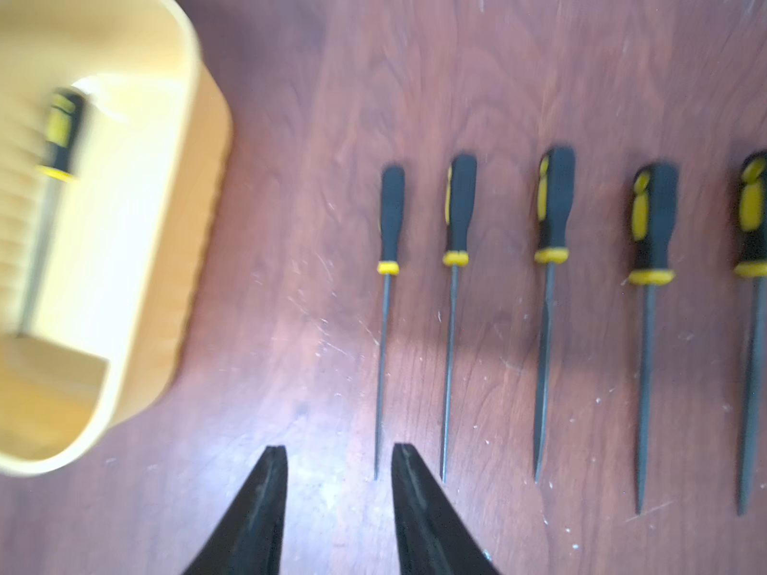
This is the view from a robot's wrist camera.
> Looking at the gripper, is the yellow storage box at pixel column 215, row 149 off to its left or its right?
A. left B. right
A. left
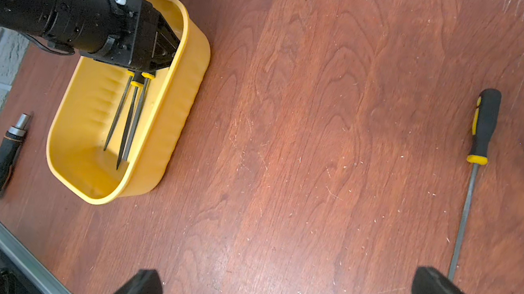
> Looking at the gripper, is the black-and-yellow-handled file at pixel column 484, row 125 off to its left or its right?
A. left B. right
B. right
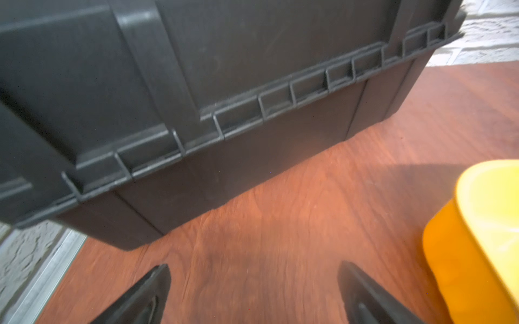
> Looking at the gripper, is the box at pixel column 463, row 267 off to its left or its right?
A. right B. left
A. right
